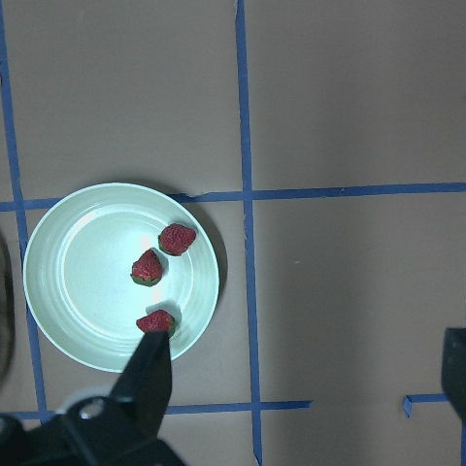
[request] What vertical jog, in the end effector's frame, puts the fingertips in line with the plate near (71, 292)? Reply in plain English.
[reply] The up/down offset of the plate near (71, 292) from the tool axis, in the gripper frame, is 9.0 cm down.
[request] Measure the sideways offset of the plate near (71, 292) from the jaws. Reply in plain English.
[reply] Relative to the jaws, the side-to-side position of the plate near (71, 292) is 23.0 cm to the left.
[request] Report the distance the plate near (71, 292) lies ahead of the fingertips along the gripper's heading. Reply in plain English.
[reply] The forward offset of the plate near (71, 292) from the gripper's fingertips along the gripper's pointing direction is 30.0 cm.
